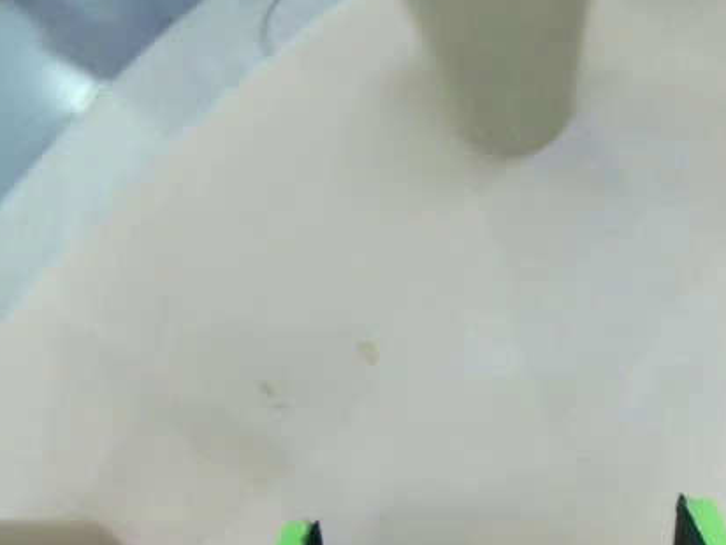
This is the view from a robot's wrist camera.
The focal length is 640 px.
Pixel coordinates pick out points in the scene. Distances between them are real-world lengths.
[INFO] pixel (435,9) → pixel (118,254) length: 25.7 centimetres.
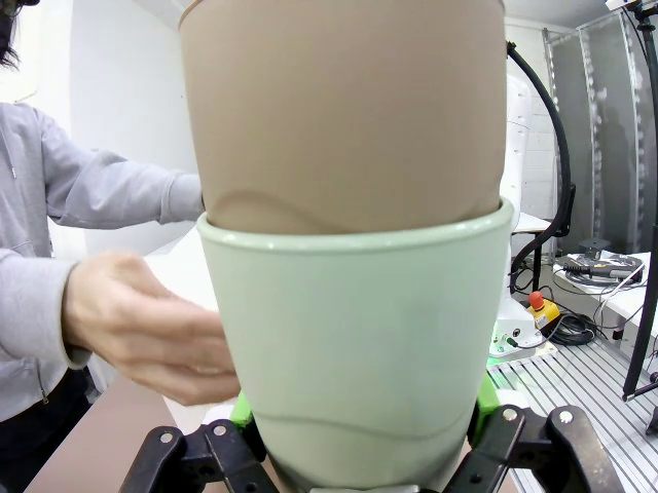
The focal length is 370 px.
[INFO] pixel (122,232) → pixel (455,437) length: 240.8 centimetres.
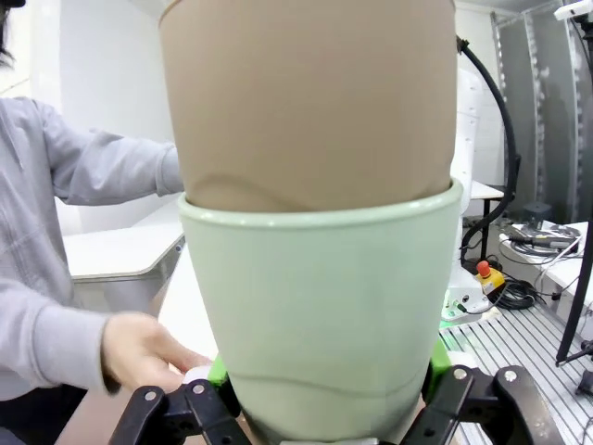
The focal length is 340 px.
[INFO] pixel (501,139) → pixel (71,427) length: 444.8 centimetres.
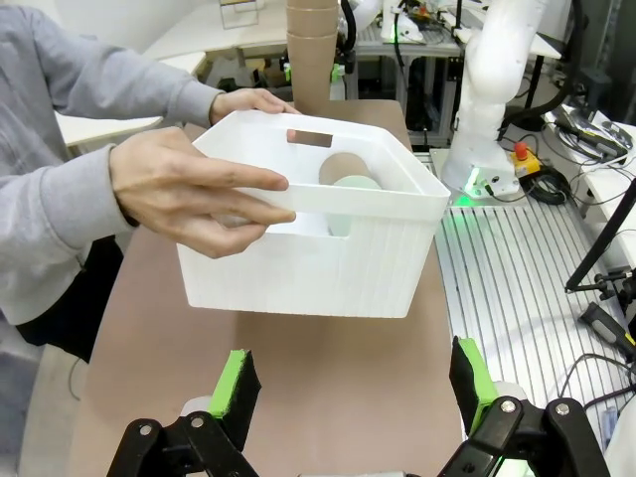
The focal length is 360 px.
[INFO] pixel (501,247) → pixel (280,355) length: 57.7 centimetres.
